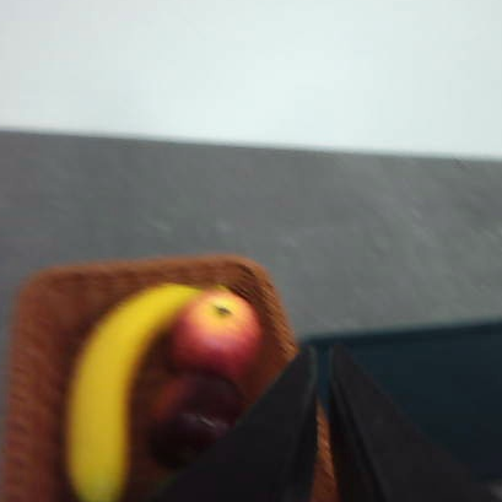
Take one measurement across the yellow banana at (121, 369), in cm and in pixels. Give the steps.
True span: about 16.5 cm
Opposite edges: (75, 491), (154, 286)
Span in pixels = sqrt((154 - 75)^2 + (491 - 286)^2) = 220 px
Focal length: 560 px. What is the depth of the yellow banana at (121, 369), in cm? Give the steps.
Depth = focal length * true span / span in pixels = 560 * 16.5 / 220 = 42.0 cm
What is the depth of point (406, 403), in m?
0.493
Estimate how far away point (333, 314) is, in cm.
56.4
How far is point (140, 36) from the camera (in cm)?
67.4
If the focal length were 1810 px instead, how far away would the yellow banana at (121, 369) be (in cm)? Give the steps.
Depth = focal length * true span / span in pixels = 1810 * 16.5 / 220 = 135.8 cm
